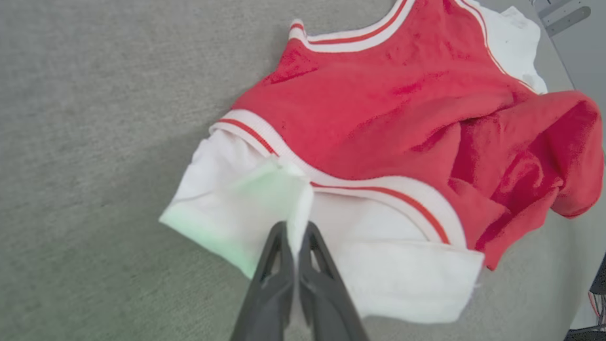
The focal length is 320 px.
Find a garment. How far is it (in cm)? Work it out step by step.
Pixel: (400, 111)
Opposite edges: (277, 67), (507, 246)
Apparent size = √((507 − 277)² + (246 − 67)²) = 291 px
Real size ≈ 20.7 cm
Distance = focal length × real size ÷ apparent size = 320 × 20.7 ÷ 291 = 22.8 cm
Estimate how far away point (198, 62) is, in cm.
18.4
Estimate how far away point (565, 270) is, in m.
0.330
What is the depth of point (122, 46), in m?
0.167
